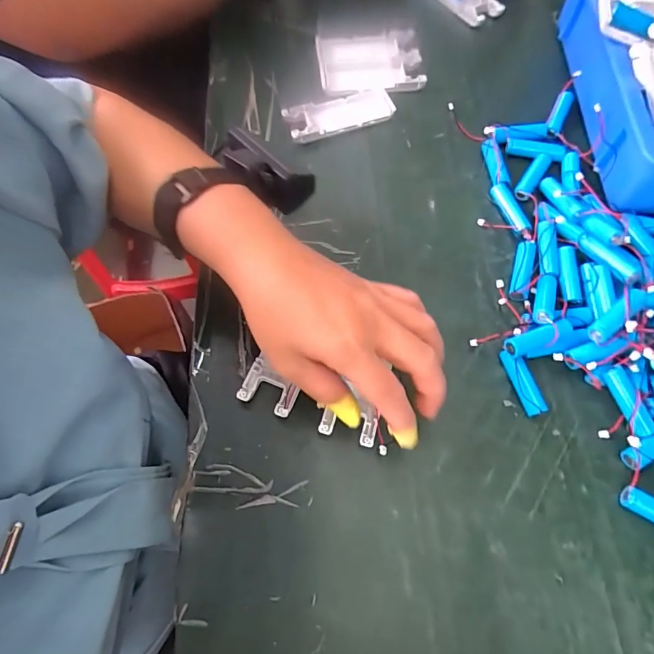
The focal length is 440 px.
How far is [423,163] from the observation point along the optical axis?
41.4 cm

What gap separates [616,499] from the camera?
11.68 inches

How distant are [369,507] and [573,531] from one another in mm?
135

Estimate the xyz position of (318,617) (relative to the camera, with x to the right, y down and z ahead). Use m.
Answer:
(-0.006, 0.180, 0.272)

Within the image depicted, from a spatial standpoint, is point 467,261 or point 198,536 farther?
point 467,261

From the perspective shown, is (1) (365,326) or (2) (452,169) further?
(2) (452,169)

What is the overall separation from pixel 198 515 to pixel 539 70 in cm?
56.5

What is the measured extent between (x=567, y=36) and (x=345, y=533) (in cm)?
50.7

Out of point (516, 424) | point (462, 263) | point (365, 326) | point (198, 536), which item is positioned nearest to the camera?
point (365, 326)

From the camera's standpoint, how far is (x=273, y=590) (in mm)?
278

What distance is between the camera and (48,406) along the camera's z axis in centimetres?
25.2

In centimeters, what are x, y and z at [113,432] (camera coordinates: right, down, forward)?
(-13.7, 6.8, 28.2)

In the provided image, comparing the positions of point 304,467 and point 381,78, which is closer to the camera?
point 304,467

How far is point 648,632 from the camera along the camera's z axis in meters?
0.267

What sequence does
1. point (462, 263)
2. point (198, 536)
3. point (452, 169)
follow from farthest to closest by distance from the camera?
point (452, 169)
point (462, 263)
point (198, 536)

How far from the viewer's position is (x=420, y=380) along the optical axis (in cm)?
26.7

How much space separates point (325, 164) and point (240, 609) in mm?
362

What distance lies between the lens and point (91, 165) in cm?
28.7

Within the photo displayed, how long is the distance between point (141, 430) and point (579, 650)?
0.308 metres

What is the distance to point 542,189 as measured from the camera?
0.388 m

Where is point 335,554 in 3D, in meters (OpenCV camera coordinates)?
(0.006, 0.148, 0.286)

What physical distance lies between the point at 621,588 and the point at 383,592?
0.493 feet

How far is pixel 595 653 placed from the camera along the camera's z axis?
0.262m
